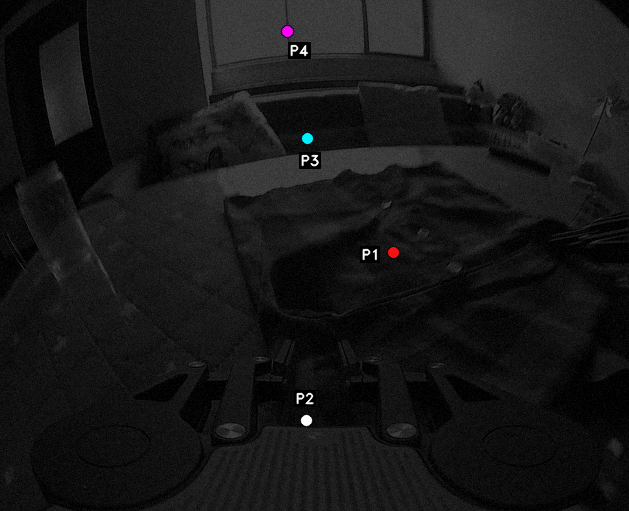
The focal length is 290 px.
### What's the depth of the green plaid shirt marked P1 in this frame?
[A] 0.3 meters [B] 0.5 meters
A

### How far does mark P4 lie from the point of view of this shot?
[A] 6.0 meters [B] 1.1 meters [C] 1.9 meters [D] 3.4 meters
C

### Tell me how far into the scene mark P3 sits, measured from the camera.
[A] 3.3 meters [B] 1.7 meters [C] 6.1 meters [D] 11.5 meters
B

